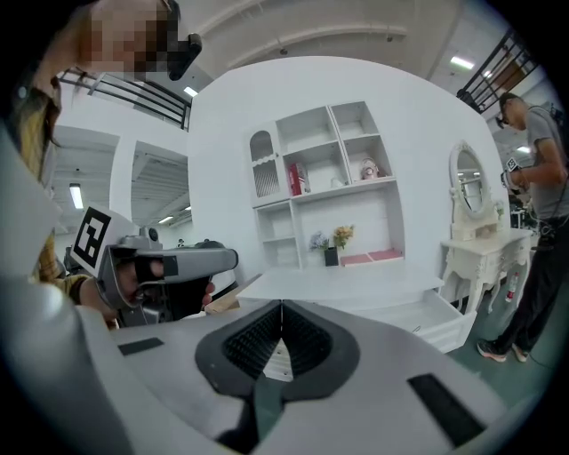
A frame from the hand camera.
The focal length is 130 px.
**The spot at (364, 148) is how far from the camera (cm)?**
82 cm, roughly.

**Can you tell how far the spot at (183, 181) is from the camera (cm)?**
It's 245 cm away.

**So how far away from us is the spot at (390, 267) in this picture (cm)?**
About 62 cm.

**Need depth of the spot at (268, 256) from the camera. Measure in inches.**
I'd estimate 40 in.

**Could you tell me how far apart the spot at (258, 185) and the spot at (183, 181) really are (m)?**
About 2.66 m, straight-line.

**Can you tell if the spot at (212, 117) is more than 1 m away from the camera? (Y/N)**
Y.

